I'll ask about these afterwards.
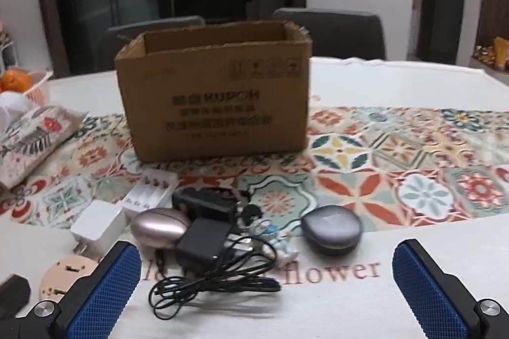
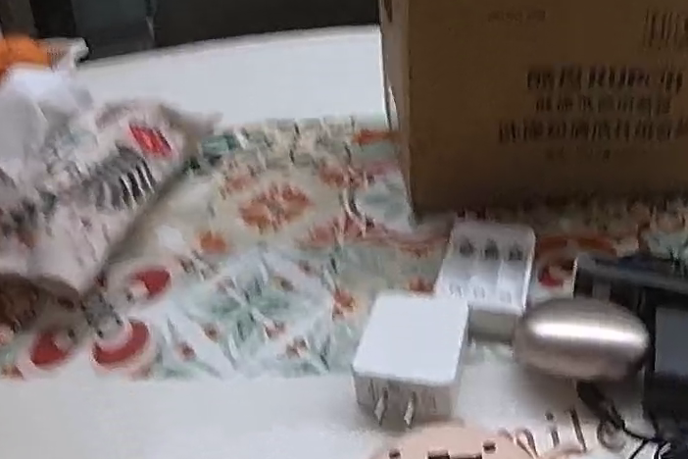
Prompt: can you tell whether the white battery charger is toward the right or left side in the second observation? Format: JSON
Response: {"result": "right"}

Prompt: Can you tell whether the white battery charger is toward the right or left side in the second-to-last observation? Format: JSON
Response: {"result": "left"}

